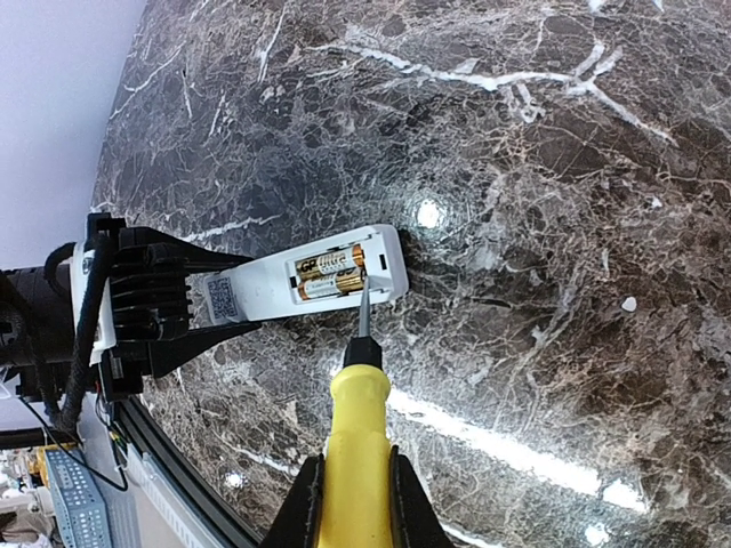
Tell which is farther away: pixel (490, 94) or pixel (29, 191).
pixel (29, 191)

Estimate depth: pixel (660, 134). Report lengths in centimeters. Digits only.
12

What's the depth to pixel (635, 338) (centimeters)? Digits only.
12

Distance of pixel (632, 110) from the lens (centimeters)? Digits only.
12

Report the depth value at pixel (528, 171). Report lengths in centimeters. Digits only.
15

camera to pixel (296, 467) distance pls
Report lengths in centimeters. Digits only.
23

